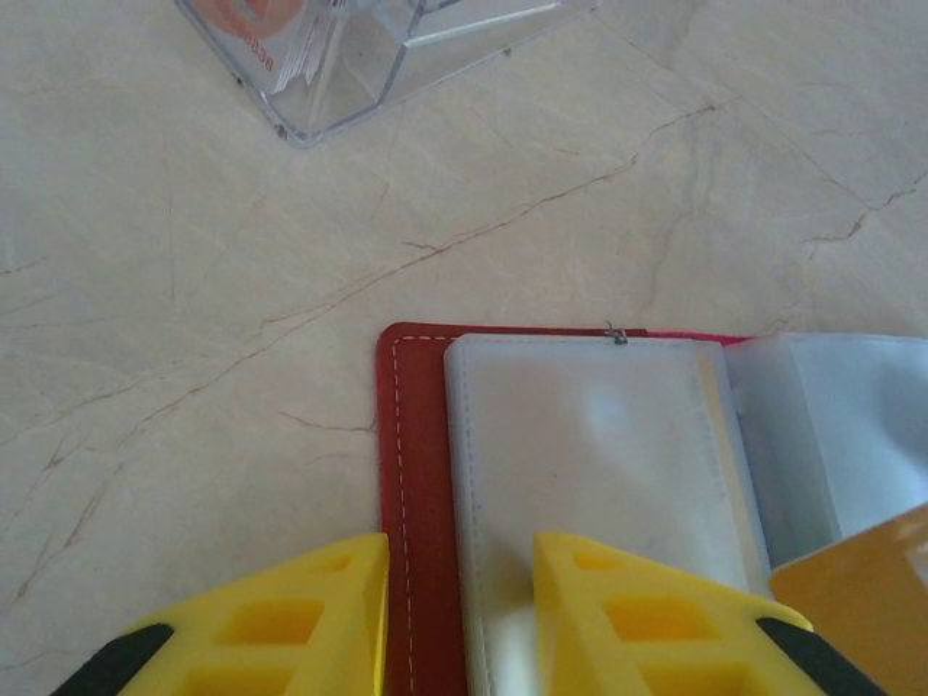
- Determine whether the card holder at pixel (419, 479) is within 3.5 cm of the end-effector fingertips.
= Yes.
